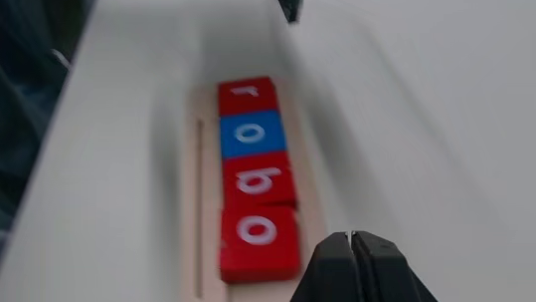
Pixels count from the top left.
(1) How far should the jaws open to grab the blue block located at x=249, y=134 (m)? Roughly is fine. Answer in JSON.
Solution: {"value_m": 0.03}
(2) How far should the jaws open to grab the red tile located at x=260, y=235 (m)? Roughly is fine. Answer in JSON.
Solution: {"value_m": 0.03}
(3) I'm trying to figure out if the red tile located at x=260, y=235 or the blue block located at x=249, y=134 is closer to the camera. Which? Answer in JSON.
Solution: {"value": "red tile"}
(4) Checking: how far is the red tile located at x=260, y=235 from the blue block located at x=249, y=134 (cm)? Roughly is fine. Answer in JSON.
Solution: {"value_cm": 6}
